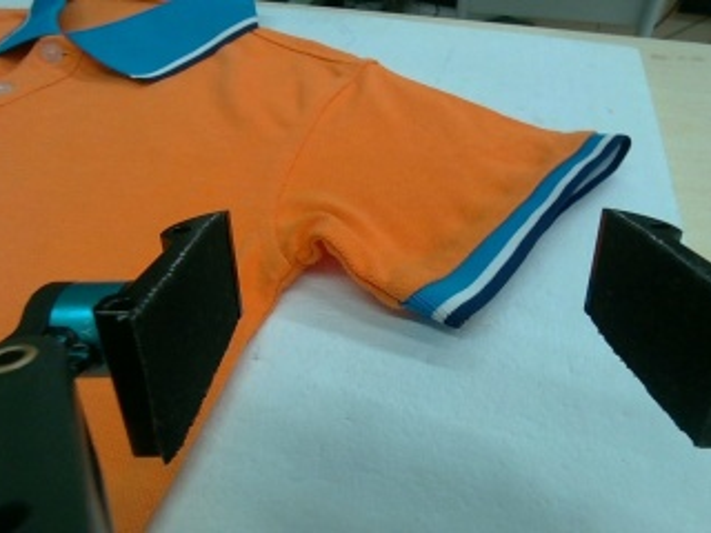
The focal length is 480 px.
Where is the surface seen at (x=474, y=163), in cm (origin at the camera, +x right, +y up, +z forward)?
(5.6, 4.9, 22.6)

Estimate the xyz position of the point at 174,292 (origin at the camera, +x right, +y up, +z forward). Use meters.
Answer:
(-0.030, -0.004, 0.082)

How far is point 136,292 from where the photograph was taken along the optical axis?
0.254 feet

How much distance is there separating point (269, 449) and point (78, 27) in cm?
32.6

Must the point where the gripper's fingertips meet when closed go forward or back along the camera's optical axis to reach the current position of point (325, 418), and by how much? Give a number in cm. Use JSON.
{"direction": "forward", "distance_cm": 2.5}

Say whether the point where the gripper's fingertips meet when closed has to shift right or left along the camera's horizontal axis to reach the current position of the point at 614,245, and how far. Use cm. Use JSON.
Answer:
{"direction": "right", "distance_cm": 3.9}

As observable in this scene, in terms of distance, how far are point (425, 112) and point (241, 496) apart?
0.677 feet

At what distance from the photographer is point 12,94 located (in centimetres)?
27.5

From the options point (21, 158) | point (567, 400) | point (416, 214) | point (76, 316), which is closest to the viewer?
point (76, 316)

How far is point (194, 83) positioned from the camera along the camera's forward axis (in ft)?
0.944

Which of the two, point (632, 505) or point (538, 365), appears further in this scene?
point (538, 365)

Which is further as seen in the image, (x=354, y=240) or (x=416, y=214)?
(x=416, y=214)

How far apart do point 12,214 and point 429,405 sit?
0.187 m

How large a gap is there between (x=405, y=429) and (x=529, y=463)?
0.111ft

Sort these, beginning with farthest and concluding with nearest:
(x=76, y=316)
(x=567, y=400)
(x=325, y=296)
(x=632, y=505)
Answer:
(x=325, y=296) > (x=567, y=400) > (x=632, y=505) > (x=76, y=316)

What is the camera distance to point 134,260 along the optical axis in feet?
0.606

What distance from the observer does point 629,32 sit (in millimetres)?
1519

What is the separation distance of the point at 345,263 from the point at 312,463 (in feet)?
0.215

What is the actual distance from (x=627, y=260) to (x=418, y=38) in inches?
11.95

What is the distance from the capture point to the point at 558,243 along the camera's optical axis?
187 millimetres

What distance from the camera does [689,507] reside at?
11.6 centimetres

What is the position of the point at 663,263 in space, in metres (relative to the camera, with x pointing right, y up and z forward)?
(0.054, 0.001, 0.082)

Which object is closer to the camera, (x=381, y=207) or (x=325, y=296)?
(x=325, y=296)

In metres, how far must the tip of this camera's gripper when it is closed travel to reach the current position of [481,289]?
0.052

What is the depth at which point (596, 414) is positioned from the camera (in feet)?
0.441

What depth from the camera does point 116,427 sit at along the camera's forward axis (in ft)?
0.437

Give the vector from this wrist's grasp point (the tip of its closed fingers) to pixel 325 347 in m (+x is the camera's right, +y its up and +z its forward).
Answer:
(-0.023, -0.019, 0.043)
